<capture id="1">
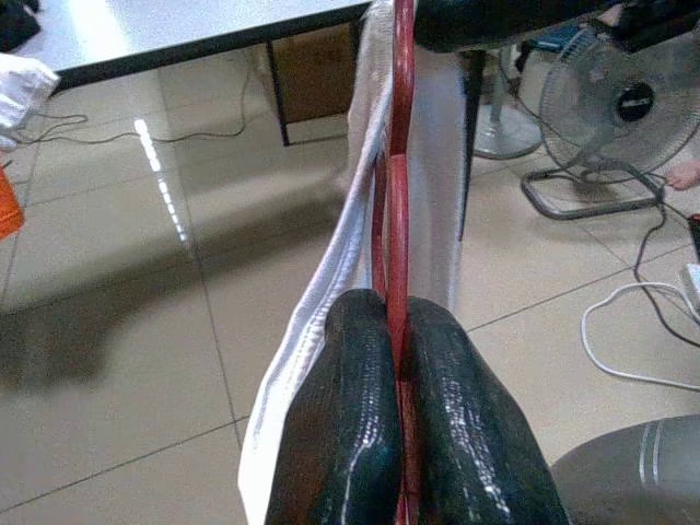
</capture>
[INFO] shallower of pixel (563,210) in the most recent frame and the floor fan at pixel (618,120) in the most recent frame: the floor fan at pixel (618,120) in the most recent frame
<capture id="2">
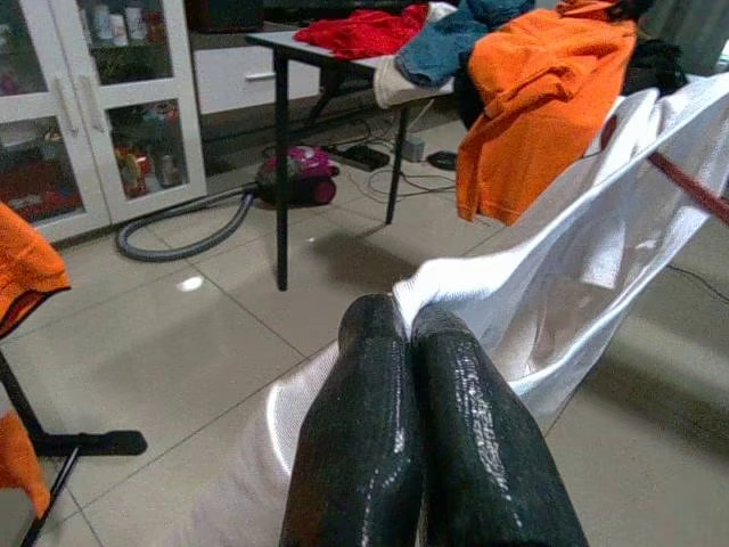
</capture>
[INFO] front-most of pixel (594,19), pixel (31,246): pixel (31,246)
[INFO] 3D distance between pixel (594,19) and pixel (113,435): 114 cm
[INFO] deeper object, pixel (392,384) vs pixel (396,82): pixel (396,82)
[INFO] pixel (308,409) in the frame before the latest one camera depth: 7 cm
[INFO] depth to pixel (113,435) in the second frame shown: 90 cm
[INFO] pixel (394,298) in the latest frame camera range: 9 cm
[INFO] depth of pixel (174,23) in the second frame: 132 cm
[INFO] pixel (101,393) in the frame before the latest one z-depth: 98 cm
